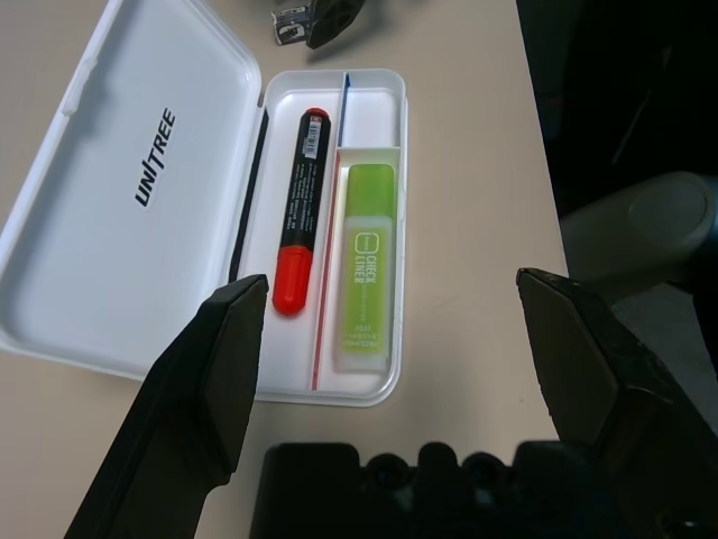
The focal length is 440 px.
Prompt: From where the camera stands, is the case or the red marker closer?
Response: The case.

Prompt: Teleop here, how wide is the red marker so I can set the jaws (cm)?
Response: 1.7 centimetres.

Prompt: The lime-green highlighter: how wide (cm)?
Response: 2.5 centimetres.

